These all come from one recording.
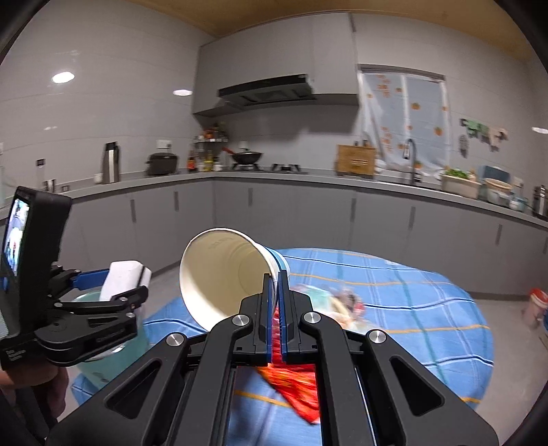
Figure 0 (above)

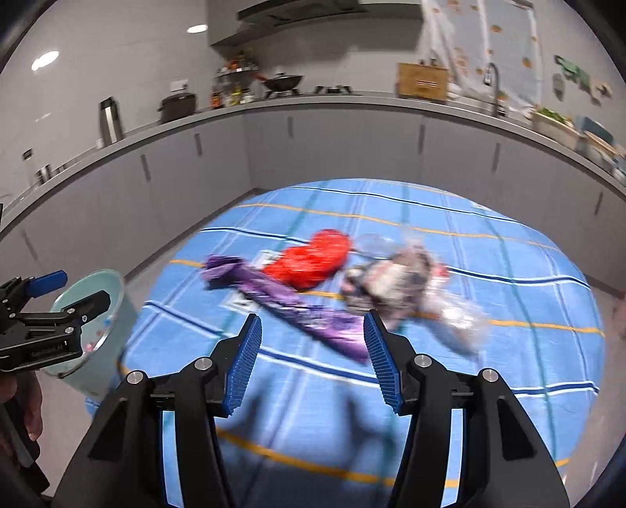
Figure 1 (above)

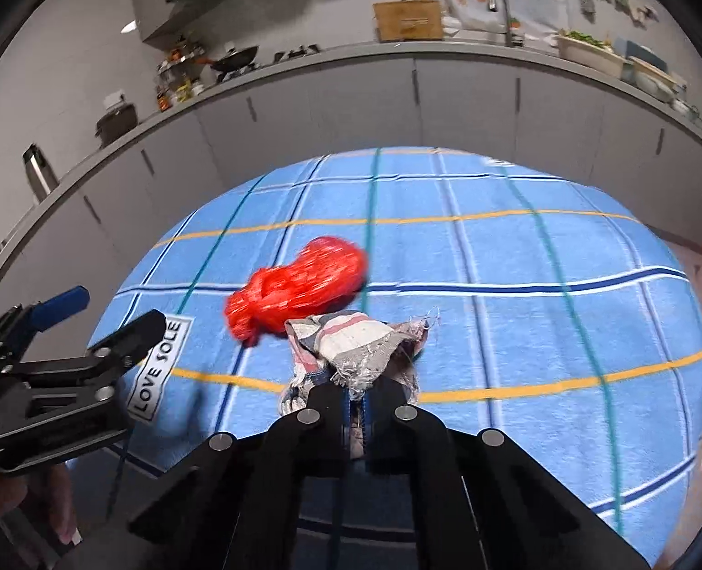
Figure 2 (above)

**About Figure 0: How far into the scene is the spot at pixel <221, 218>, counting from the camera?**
1.96 m

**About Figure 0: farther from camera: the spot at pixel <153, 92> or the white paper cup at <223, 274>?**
the spot at pixel <153, 92>

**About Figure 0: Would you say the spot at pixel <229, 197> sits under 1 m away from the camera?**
no

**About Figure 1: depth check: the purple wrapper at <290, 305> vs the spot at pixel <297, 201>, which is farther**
the spot at pixel <297, 201>

